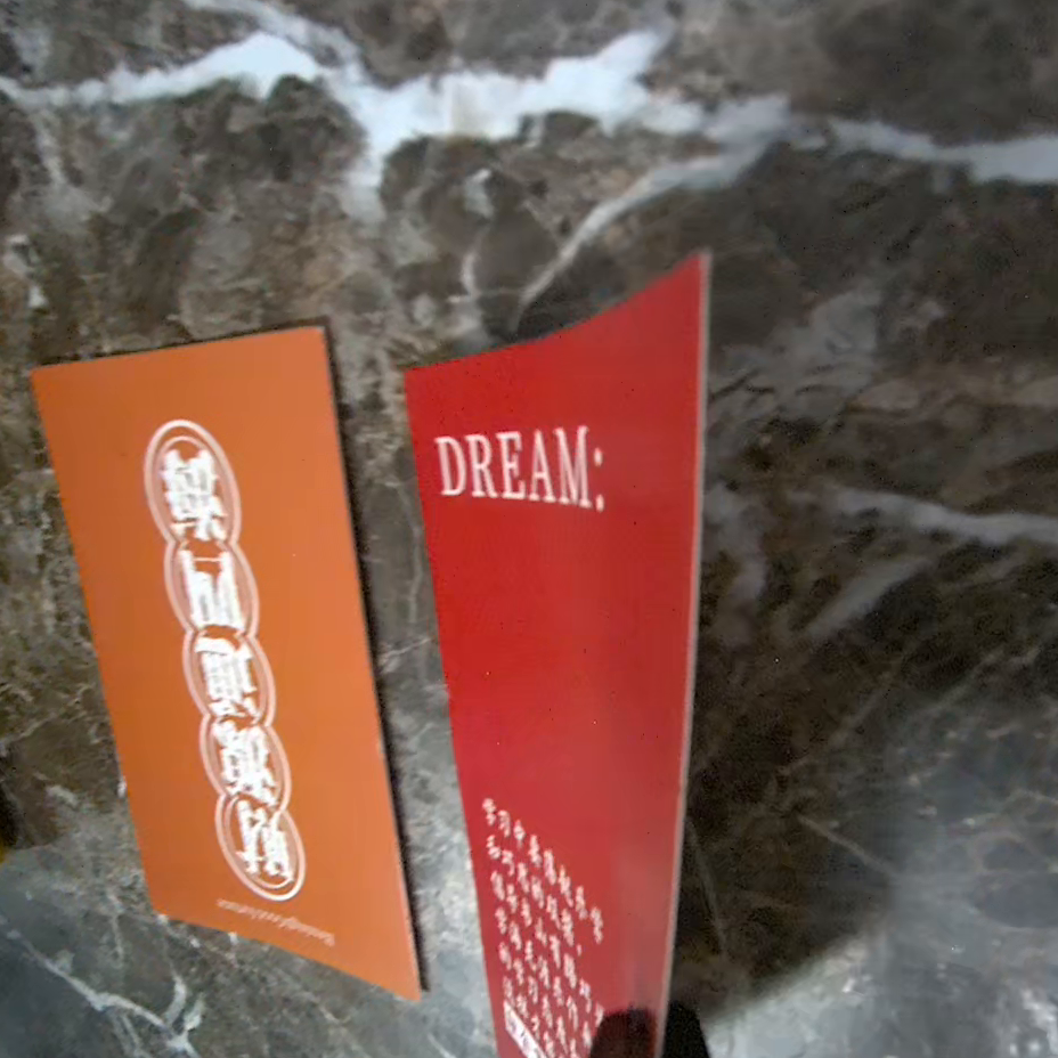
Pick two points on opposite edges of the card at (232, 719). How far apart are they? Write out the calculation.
Real span ≈ 14.1 cm
Edges: (177, 348), (266, 941)
Apparent span = √((266 - 177)² + (941 - 348)²) = 600 px
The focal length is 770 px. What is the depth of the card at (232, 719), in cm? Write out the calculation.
Distance = focal length · real span / apparent span = 770 · 14.1 / 600 = 18.1 cm
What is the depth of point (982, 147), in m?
0.096
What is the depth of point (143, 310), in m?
0.172
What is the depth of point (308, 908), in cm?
19.5
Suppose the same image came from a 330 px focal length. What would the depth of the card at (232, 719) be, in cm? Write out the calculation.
Distance = focal length · real span / apparent span = 330 · 14.1 / 600 = 7.8 cm
